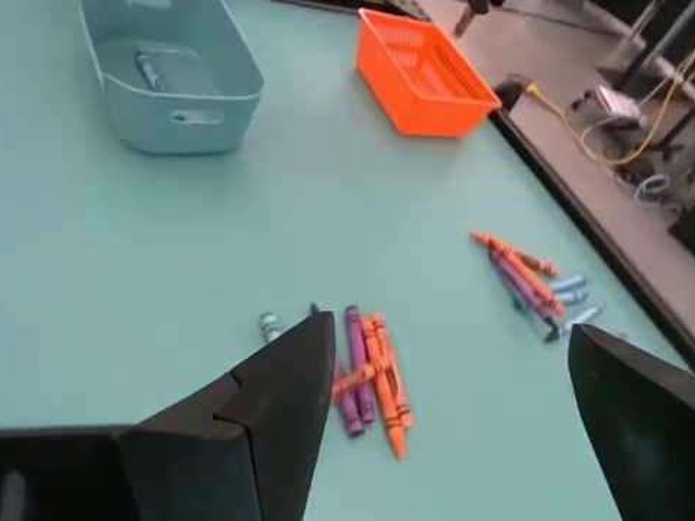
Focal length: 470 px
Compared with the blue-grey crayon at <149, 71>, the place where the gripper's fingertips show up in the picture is lower.
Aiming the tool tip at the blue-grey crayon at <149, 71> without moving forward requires 22 cm to the left and 7 cm up.
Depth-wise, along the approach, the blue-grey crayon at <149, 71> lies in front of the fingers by 31 cm.
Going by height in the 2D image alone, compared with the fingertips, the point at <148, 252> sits higher.
